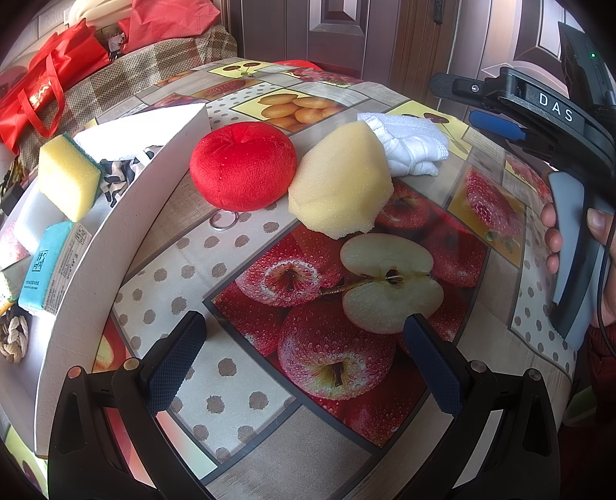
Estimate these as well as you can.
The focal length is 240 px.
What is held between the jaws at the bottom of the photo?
Nothing, the jaws are open.
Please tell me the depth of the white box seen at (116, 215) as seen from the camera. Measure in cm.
10.3 centimetres
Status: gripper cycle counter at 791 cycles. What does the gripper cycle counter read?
791 cycles
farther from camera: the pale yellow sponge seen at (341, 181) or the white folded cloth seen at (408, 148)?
the white folded cloth
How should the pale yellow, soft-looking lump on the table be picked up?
Close the jaws gently around its sides so it isn't squashed.
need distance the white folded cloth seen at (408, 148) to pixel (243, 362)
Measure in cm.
17.4 centimetres
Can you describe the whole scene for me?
A table with a fruit-patterned covering holds several soft-looking items and a white container full of small goods. Black gripper jaws reach in from the bottom, and a person's hand holds another device on the right. Red bags and a checkered fabric are in the background.
